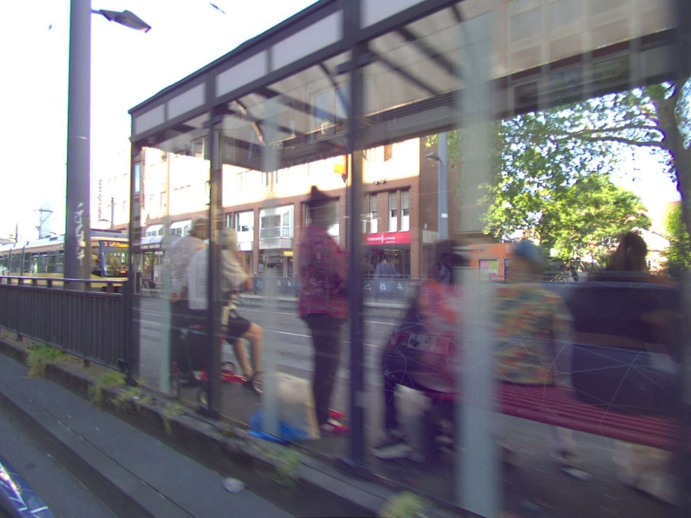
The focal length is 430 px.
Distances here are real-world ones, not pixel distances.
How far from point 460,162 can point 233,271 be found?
2089 millimetres

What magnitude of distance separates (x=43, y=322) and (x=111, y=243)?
56.3 feet

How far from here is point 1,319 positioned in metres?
7.33

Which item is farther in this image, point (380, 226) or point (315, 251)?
point (315, 251)

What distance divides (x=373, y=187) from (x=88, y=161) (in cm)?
508

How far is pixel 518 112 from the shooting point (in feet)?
5.76

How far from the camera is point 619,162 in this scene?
2133 centimetres

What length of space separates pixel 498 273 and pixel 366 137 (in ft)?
3.06

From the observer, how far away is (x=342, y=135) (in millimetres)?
2165

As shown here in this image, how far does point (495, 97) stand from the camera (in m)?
1.76

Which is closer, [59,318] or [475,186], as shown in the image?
[475,186]

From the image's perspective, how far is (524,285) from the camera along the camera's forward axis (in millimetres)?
2179

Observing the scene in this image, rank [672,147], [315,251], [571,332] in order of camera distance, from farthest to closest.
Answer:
[672,147], [571,332], [315,251]

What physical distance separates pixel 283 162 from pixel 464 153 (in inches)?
49.0

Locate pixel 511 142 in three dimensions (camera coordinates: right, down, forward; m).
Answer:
(0.68, -0.46, 1.76)

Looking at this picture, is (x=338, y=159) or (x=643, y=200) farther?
(x=643, y=200)

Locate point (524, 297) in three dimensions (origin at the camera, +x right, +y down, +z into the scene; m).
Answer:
(0.89, 0.19, 2.15)

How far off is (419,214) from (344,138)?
921 inches

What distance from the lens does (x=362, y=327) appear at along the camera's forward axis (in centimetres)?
1068

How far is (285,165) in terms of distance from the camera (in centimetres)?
266

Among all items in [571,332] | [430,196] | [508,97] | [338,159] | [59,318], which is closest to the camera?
[508,97]

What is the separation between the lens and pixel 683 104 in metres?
1.40

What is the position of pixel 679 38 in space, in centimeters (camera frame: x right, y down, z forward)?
(107, -68, 137)
